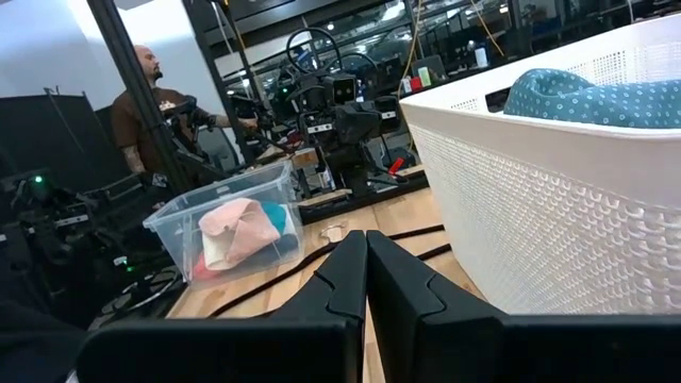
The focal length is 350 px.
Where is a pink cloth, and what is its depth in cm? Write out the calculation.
Pixel: (237, 228)
Edge pixels: (203, 250), (264, 212)
Apparent span = √((264 − 203)² + (250 − 212)²) = 72 px
Real span ≈ 12.3 cm
Distance = focal length × real span ÷ apparent span = 350 × 12.3 ÷ 72 = 59.8 cm
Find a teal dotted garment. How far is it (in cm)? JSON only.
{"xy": [564, 102], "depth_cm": 24.7}
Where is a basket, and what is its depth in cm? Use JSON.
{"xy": [557, 190], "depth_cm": 14.3}
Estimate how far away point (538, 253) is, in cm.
18.7
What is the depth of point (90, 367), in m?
0.034
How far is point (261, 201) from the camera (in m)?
0.568
